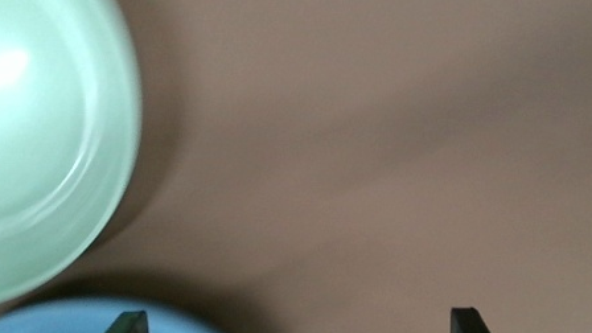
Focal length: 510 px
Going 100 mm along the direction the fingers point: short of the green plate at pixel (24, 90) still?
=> No
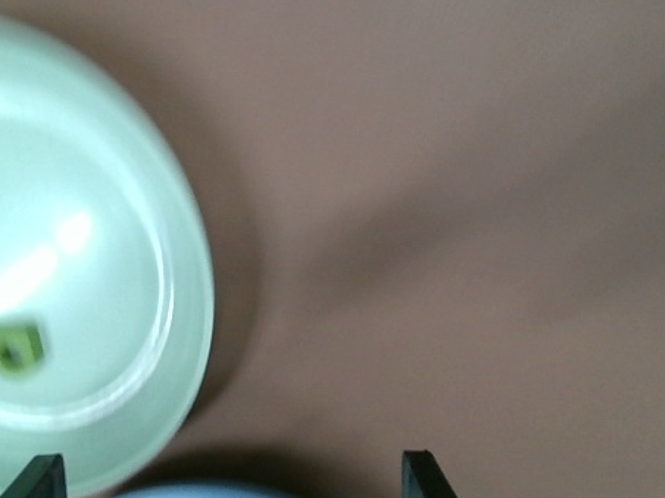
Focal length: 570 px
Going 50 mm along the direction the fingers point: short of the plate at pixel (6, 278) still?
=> Yes
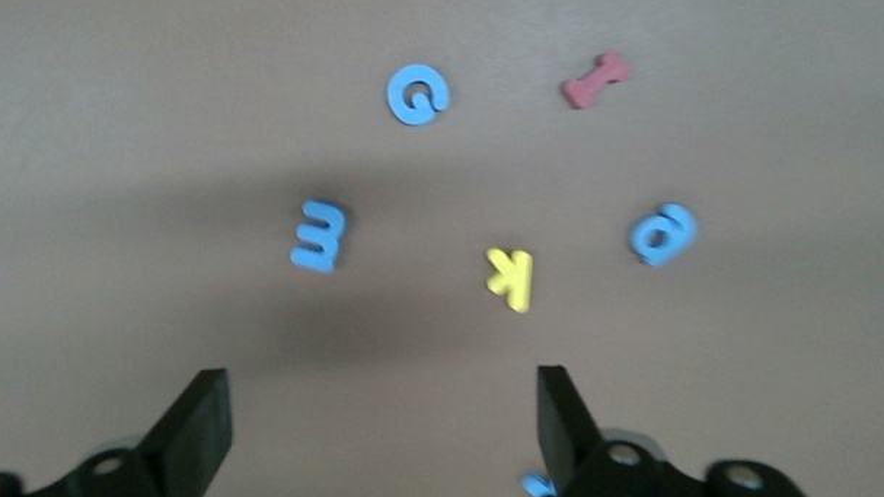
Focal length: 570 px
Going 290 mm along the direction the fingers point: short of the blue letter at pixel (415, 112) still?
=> No
